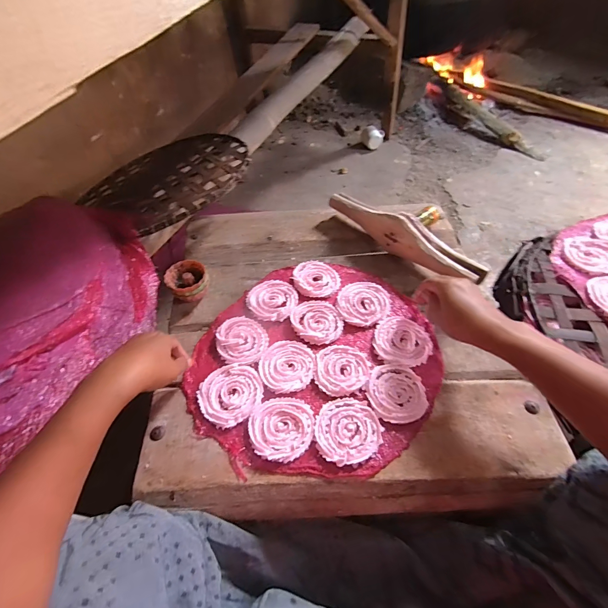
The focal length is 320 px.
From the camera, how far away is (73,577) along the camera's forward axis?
10.07 inches

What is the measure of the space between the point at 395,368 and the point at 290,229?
32.7cm

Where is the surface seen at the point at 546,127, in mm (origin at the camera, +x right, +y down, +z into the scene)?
(1039, -756, 1391)

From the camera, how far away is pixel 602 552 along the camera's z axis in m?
0.299

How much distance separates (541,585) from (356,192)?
3.675 feet

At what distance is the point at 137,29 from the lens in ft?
0.867

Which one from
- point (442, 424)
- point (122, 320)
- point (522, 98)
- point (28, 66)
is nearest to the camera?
point (28, 66)

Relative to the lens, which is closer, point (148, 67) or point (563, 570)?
point (563, 570)

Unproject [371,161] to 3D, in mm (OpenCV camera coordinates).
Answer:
(275, -585, 1327)

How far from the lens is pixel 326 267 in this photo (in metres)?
0.551

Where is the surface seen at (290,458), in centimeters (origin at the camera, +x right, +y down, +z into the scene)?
(-1.6, 18.0, 37.7)

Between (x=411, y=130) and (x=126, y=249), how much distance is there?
1.413m

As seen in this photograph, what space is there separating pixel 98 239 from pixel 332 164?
3.335 feet

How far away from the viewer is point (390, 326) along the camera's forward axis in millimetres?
485

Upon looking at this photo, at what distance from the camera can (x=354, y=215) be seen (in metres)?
0.586

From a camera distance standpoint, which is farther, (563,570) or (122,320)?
(122,320)

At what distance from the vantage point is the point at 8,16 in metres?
0.185

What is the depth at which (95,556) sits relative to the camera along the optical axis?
271 mm

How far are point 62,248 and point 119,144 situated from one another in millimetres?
710

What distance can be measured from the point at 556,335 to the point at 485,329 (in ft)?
0.521

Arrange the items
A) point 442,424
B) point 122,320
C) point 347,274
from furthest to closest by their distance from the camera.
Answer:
point 347,274
point 122,320
point 442,424

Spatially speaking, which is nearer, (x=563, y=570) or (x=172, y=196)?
(x=563, y=570)

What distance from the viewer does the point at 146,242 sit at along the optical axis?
57.3 centimetres
